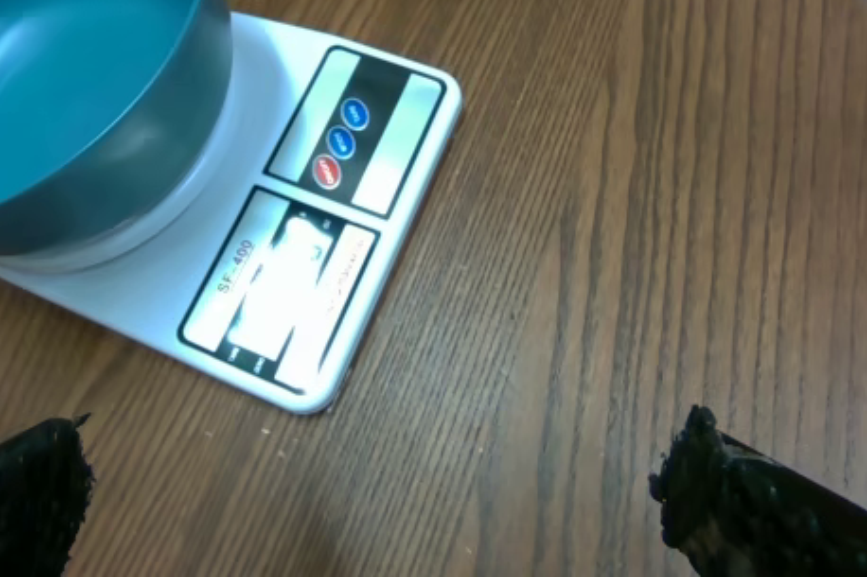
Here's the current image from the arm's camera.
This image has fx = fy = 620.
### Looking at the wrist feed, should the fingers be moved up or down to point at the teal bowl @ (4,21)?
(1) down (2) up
2

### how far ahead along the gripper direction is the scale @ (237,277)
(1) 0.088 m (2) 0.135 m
2

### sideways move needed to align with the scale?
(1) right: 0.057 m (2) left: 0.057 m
2

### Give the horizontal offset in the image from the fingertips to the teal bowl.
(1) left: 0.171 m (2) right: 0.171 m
1

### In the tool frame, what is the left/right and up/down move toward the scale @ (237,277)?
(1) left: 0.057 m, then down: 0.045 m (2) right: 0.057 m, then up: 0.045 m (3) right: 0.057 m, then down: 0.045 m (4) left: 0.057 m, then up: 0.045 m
1

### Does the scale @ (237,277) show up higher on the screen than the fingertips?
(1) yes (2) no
1

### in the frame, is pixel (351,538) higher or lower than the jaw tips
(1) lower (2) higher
1

